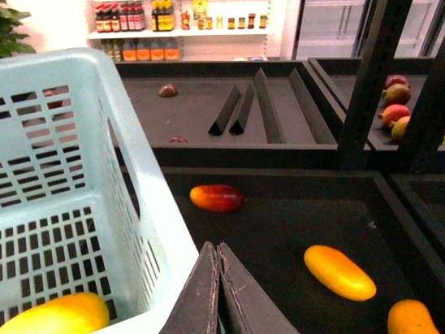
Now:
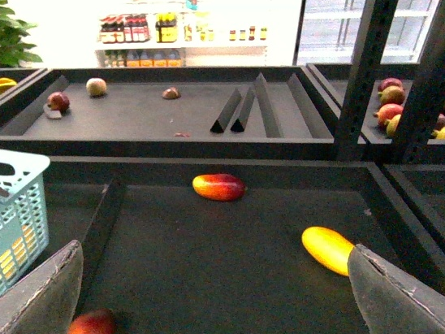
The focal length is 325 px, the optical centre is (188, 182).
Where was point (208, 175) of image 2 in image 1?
[206, 187]
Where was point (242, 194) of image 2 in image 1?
[241, 206]
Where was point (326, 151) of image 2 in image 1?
[330, 158]
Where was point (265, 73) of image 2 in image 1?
[265, 68]
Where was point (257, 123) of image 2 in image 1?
[256, 124]
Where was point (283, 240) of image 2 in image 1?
[285, 258]
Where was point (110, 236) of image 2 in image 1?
hidden
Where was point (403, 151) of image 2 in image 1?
[411, 160]
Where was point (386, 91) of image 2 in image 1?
[390, 89]
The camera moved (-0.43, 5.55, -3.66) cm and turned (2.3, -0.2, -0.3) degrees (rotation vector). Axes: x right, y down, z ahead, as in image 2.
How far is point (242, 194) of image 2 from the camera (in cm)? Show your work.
Match in image 1: (241, 206)
Lens distortion: small
With the camera's turn undone = (241, 206) rotated by (-2.3, 0.2, 0.3) degrees = (242, 219)
Disparity in y = 219 - 194 = 25 px
Pixels from centre = 219 - 182 = 37 px
Depth = (focal length × move down - pixels from centre × move ahead) / disparity = (325 × 5.55 - 37 × (-3.66)) / 25 = (1803.75 - (-135.42)) / 25 = 1939.17 / 25 = 77.6 cm
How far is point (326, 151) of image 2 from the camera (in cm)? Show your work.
Match in image 1: (330, 158)
Lens distortion: small
With the camera's turn undone = (330, 158) rotated by (-2.3, 0.2, 0.3) degrees = (331, 172)
Disparity in y = 172 - 151 = 21 px
Pixels from centre = 172 - 182 = -10 px
Depth = (focal length × move down - pixels from centre × move ahead) / disparity = (325 × 5.55 - (-10) × (-3.66)) / 21 = (1803.75 - 36.6) / 21 = 1767.15 / 21 = 84.2 cm
